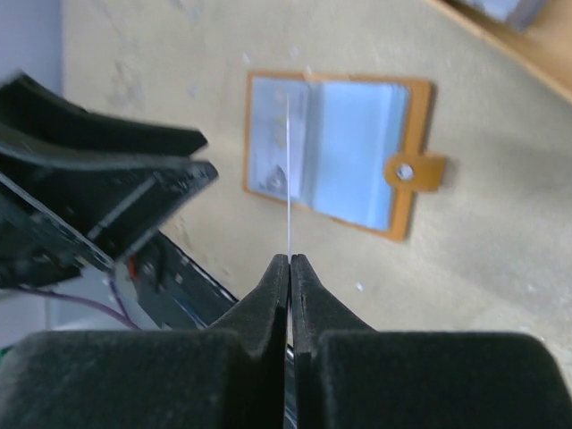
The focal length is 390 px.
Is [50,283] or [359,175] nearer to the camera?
[359,175]

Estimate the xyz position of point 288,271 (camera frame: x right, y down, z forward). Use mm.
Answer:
(1, 18, 123)

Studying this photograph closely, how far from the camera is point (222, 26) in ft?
1.136

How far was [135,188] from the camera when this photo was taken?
0.714 ft

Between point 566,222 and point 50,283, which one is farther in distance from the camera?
point 50,283

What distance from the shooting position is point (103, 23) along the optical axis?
0.492 meters

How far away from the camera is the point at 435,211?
24.2cm

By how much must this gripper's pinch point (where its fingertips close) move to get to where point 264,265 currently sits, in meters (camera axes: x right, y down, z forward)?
(-0.022, 0.030, 0.213)

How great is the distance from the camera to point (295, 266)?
126 millimetres

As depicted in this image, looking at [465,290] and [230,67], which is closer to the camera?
[465,290]

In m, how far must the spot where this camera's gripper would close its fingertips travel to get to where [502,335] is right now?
0.117

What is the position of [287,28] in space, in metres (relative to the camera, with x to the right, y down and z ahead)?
(0.001, -0.142, 0.297)

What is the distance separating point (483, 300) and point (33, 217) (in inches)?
10.06

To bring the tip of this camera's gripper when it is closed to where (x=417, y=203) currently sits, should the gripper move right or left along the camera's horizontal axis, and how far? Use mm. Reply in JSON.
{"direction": "right", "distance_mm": 84}

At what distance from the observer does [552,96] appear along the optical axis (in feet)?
0.626

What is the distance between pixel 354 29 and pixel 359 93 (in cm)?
4.5

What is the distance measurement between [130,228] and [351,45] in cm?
18.6

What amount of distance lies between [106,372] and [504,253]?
234 mm

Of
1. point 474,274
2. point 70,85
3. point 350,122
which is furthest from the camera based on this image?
point 70,85

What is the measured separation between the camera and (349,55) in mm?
265

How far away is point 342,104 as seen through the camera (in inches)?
10.35

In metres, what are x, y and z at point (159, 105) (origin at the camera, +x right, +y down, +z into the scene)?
(-0.141, -0.121, 0.437)

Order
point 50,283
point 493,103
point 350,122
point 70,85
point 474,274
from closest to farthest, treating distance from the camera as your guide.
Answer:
point 493,103, point 474,274, point 350,122, point 50,283, point 70,85

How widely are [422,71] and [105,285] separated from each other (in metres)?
0.564

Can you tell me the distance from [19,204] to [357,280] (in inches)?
8.61

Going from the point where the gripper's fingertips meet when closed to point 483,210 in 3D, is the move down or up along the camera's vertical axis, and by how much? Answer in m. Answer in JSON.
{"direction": "up", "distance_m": 0.020}

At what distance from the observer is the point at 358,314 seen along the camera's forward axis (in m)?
0.296
